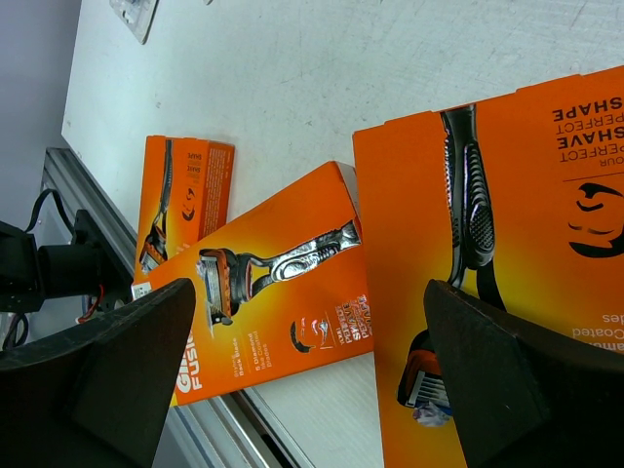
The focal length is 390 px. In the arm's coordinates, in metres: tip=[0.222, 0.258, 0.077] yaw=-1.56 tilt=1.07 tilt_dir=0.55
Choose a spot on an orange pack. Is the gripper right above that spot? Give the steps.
Orange pack: at (278, 277)
Spot straight below the gripper: (402, 266)
Error right in the image: about -0.060 m
Error up in the image: about -0.008 m
Image right, in the arm's axes = (cos(yaw), sin(yaw)) = (cos(-1.56), sin(-1.56)) = (0.011, -1.000)
Image up, in the arm's axes = (-sin(yaw), cos(yaw)) = (1.000, 0.011)
Move = error right * image right + error up * image up = -0.060 * (0.011, -1.000) + (-0.008) * (1.000, 0.011) = (-0.009, 0.060) m
Goal = tip + move = (0.222, 0.258) + (-0.009, 0.060) = (0.213, 0.318) m
Length of the move = sqrt((-0.009)^2 + 0.060^2) = 0.061 m
Lined up (within 0.02 m)? 0.061 >= 0.02, so no
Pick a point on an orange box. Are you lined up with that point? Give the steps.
Orange box: at (187, 171)
Spot straight below the gripper: (402, 266)
Error right in the image: about -0.173 m
Error up in the image: about 0.064 m
Image right, in the arm's axes = (cos(yaw), sin(yaw)) = (cos(-1.56), sin(-1.56)) = (0.011, -1.000)
Image up, in the arm's axes = (-sin(yaw), cos(yaw)) = (1.000, 0.011)
Move = error right * image right + error up * image up = -0.173 * (0.011, -1.000) + 0.064 * (1.000, 0.011) = (0.062, 0.174) m
Goal = tip + move = (0.222, 0.258) + (0.062, 0.174) = (0.284, 0.432) m
Length of the move = sqrt(0.062^2 + 0.174^2) = 0.185 m
Lined up (within 0.02 m)? 0.185 >= 0.02, so no
